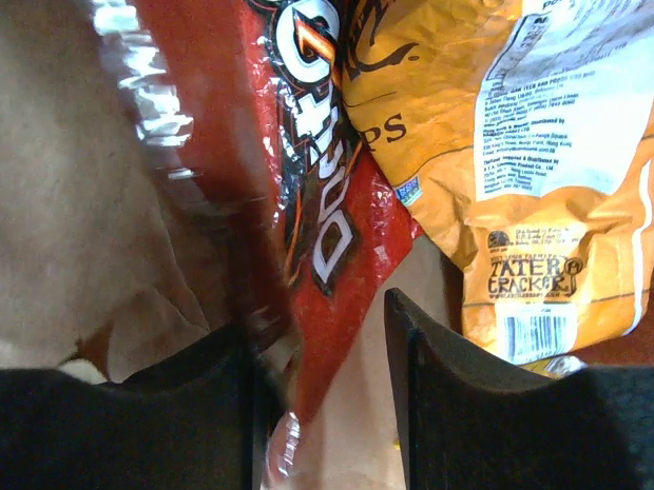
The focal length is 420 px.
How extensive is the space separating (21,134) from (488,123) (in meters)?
0.163

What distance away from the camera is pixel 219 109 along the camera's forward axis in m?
0.103

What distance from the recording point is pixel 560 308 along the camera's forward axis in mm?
207

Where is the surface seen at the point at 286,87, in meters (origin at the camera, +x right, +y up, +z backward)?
(-0.010, 0.041, -0.108)

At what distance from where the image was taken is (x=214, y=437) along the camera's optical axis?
73 millimetres

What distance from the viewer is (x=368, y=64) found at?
0.129 metres

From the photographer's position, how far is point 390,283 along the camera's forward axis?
0.214 m

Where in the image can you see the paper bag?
(70, 204)

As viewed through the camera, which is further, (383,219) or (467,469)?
(383,219)

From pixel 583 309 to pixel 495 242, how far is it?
2.19 inches

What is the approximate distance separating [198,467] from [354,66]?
11.6 cm

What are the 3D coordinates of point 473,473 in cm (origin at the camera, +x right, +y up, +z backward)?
(2.3, -3.7, -6.4)

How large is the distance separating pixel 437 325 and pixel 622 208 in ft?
0.463

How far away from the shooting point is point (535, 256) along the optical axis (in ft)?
0.681

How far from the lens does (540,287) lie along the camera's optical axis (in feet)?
0.683

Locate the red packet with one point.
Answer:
[343,231]

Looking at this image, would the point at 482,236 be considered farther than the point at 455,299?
No

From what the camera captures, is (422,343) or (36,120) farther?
(36,120)

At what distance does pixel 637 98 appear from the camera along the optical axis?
155mm
